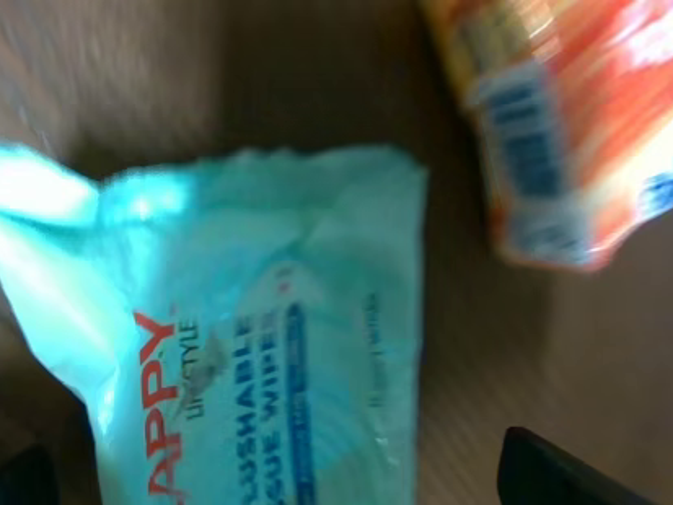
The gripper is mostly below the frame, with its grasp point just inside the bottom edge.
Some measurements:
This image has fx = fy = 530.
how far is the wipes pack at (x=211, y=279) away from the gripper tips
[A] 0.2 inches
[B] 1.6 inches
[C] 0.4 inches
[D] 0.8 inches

[B]

